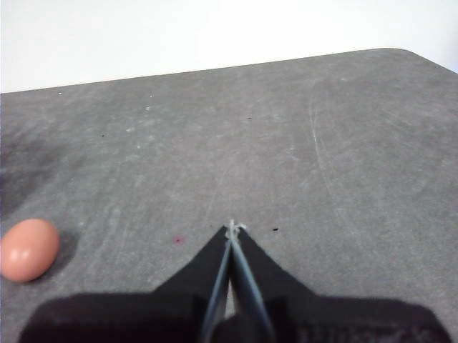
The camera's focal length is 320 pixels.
Relative to my fingers, the brown egg seen at 31,242 is on my left.
The range from the camera to the brown egg seen at 31,242 is 26.0cm.
